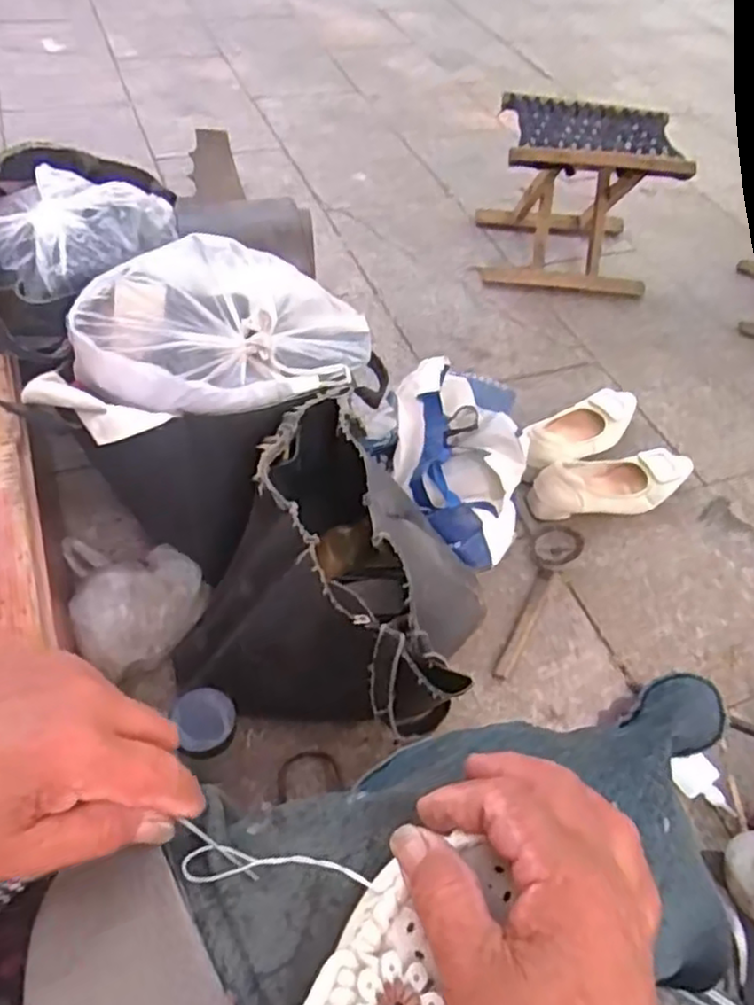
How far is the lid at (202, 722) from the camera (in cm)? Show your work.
Edges: (202, 687), (202, 757)
Real span parallel to the image plane ≈ 6.5 cm
Span in the image = 757 - 687 = 70 px
Focal length ≈ 710 px
Distance = focal length × real span / span in the image = 710 × 6.5 / 70 = 65.9 cm
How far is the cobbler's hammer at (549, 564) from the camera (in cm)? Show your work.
Edges: (577, 531), (493, 677)
Real span parallel to the image plane ≈ 20.6 cm
Span in the image = √((577 - 493)² + (677 - 531)²) = 168 px
Distance = focal length × real span / span in the image = 710 × 20.6 / 168 = 87.1 cm
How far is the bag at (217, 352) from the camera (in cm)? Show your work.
Edges: (21, 398), (367, 321)
Real span parallel to the image plane ≈ 36.2 cm
Span in the image = √((367 - 21)² + (398 - 321)²) = 354 px
Distance = focal length × real span / span in the image = 710 × 36.2 / 354 = 72.6 cm
